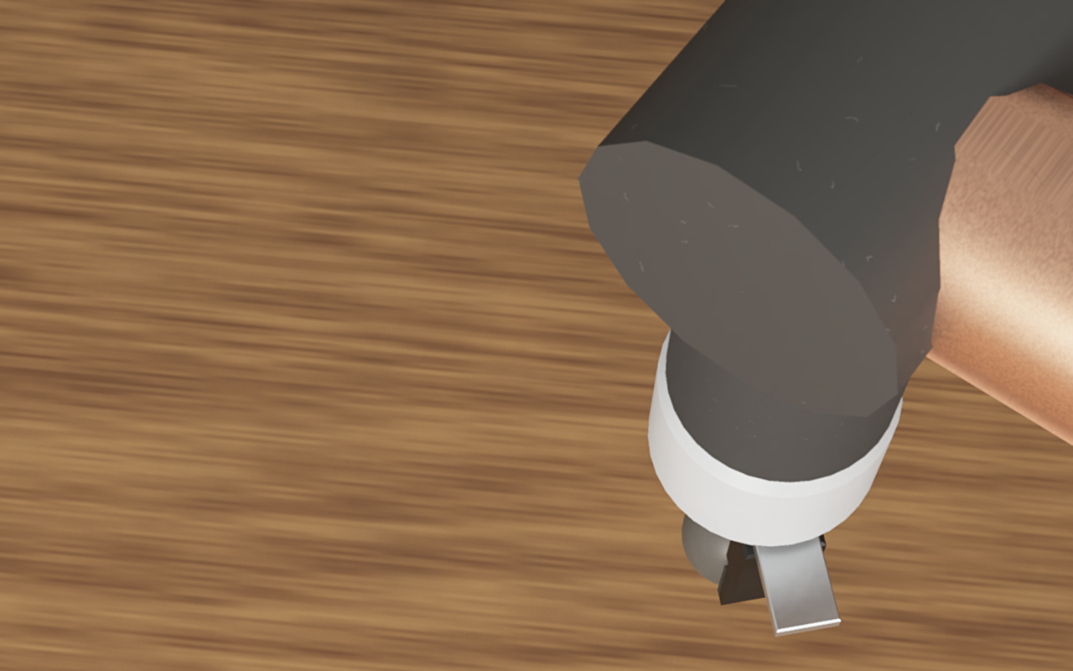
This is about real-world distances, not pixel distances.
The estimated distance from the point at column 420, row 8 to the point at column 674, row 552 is 30.4 cm.
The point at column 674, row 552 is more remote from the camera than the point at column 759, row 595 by 15.1 cm.
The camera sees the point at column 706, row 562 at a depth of 79.4 cm.
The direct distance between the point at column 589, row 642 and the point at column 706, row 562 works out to 14.6 cm.
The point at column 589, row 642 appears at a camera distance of 92.6 cm.
